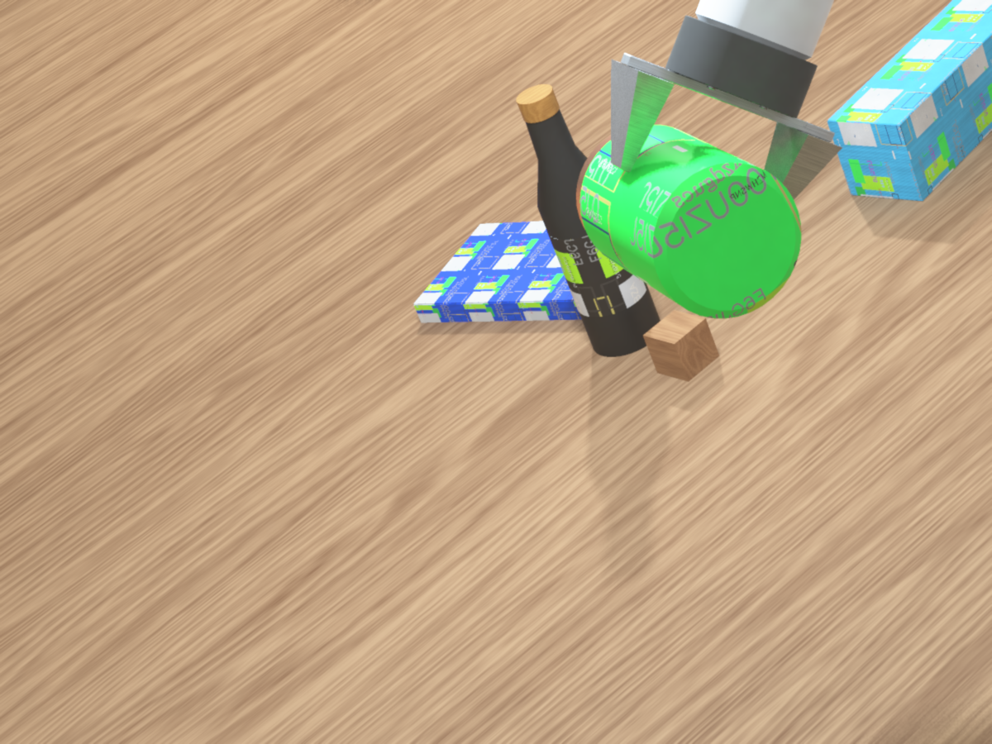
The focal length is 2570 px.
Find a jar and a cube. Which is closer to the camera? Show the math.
Jar: pixel (692, 222), depth ~ 137.9 cm
Cube: pixel (681, 345), depth ~ 200.5 cm
Comparison: 137.9 < 200.5
Answer: jar
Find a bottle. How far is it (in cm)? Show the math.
Location: (587, 272)
Edges: (529, 88), (634, 351)
Size in the image = sqrt((634 - 529)**2 + (351 - 88)**2) = 283 px
Actual size ~ 23.6 cm
Depth = focal length * actual size / size in the image = 2570 * 23.6 / 283 = 214.3 cm
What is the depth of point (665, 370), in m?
2.033
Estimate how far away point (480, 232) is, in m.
2.316
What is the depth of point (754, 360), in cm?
201.0
